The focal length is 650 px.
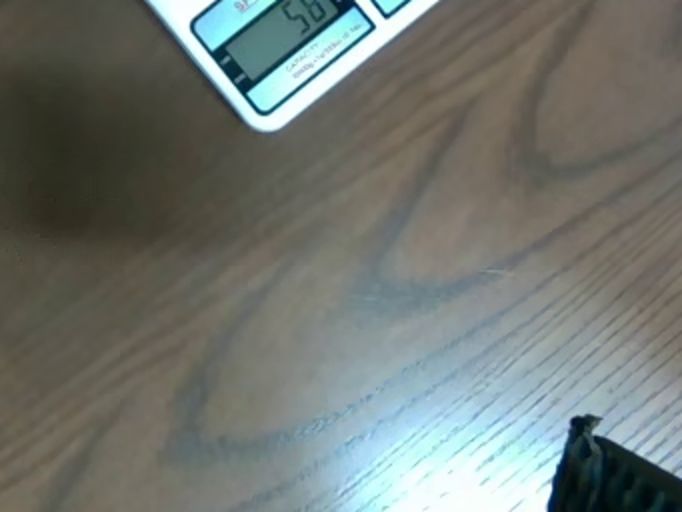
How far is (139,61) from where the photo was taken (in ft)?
1.002

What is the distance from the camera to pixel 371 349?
30.7cm

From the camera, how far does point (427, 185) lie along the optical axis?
1.031ft

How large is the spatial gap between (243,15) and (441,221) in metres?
0.132

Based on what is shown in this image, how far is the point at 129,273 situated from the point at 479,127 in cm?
18.0

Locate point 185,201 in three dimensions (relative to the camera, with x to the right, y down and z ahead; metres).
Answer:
(-0.075, -0.026, 0.303)

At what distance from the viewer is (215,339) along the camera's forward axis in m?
0.300

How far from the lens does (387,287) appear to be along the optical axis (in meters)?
0.309

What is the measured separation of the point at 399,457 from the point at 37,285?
0.615ft

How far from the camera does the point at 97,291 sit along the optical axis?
0.973ft

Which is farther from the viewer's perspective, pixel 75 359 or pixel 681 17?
pixel 681 17

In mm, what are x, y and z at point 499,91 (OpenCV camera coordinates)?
(74, -79, 320)

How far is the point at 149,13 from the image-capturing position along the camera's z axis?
30.7 cm

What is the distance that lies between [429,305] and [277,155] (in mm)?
100

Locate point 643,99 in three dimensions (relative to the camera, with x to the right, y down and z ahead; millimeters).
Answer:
(141, -75, 326)

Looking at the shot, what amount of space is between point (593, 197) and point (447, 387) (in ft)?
0.368

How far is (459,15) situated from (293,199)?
0.120 m

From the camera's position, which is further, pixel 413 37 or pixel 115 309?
pixel 413 37

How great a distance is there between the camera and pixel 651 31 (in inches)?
12.96

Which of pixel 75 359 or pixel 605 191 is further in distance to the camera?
pixel 605 191

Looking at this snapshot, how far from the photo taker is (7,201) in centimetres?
29.5
